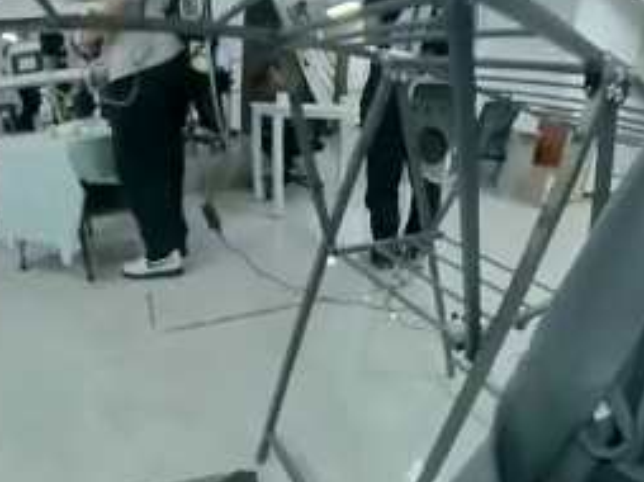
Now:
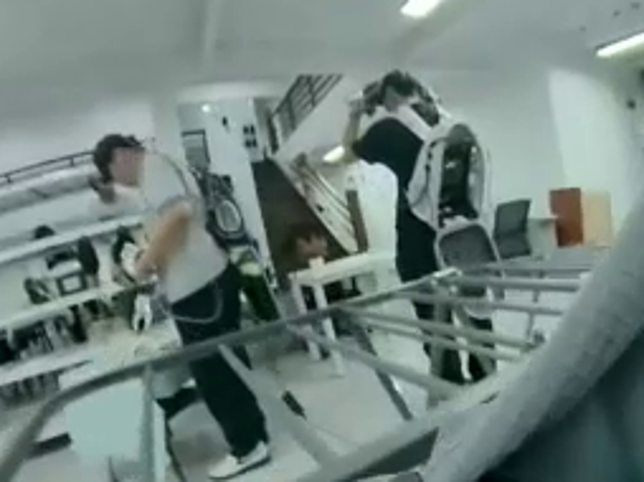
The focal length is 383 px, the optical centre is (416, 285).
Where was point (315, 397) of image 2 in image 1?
[246, 227]
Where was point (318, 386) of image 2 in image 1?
[252, 220]
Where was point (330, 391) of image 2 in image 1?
[264, 228]
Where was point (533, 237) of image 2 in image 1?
[512, 146]
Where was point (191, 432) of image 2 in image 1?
[111, 240]
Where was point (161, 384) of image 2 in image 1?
[85, 166]
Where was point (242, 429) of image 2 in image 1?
[161, 233]
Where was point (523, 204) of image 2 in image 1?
[511, 111]
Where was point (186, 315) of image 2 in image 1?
[131, 95]
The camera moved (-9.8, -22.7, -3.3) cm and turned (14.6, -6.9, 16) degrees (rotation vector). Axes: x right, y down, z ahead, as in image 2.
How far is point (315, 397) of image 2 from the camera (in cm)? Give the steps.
Same point in image 1: (246, 227)
Lens distortion: too large to triangulate
Depth by eye: about 251.8 cm
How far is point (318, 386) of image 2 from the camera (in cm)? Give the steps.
Same point in image 1: (252, 220)
Lens distortion: too large to triangulate
Depth by eye: about 265.9 cm
